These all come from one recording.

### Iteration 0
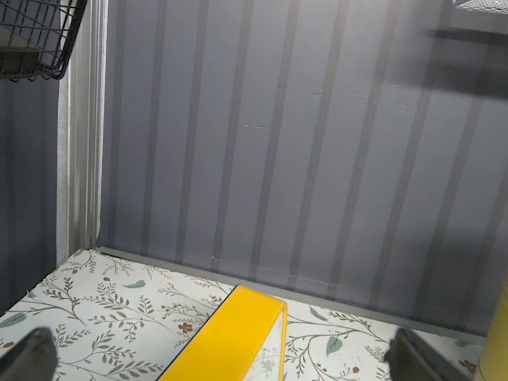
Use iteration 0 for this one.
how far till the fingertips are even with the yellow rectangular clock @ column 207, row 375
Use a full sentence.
Ignoring sideways offset, the yellow rectangular clock @ column 207, row 375 is ahead of the fingertips along the gripper's axis by 2.5 inches.

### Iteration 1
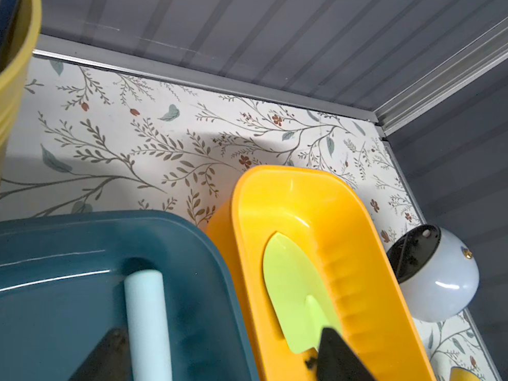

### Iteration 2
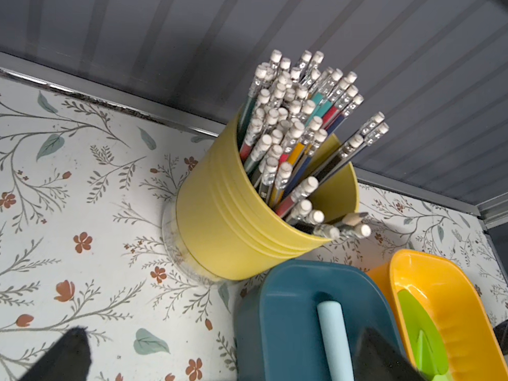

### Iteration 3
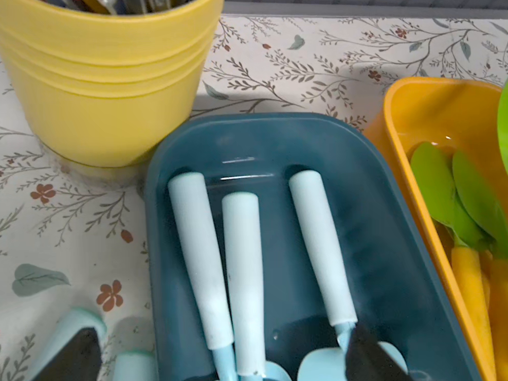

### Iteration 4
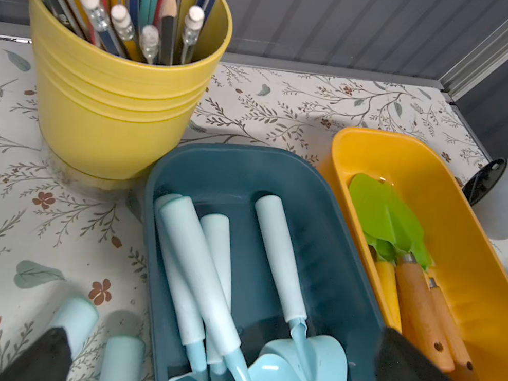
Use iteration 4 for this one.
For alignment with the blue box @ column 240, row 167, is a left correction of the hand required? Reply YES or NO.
NO

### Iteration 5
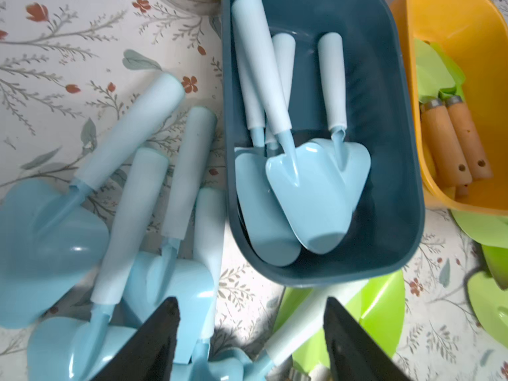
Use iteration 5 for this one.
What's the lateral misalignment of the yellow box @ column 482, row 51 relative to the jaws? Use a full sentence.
Measured sideways from the fingers, the position of the yellow box @ column 482, row 51 is 11.6 inches right.
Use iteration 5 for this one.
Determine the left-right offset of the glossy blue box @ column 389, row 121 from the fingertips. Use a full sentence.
Measured sideways from the fingers, the position of the glossy blue box @ column 389, row 121 is 5.2 inches right.
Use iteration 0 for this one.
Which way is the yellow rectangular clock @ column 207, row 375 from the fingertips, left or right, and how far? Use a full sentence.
For the fingers to line up with the yellow rectangular clock @ column 207, row 375, the hand should shift 0.3 inches left.
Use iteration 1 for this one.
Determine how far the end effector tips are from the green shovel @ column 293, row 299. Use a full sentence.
The gap between the jaw tips and the green shovel @ column 293, row 299 is about 8.7 inches.
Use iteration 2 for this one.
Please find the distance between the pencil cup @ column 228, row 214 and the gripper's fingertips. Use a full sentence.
The pencil cup @ column 228, row 214 is located 5.9 inches from the end effector's fingertips.
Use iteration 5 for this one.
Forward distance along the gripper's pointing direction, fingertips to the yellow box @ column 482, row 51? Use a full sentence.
Counting only the direction the gripper points, the yellow box @ column 482, row 51 is ahead of the jaw tips by 10.1 inches.
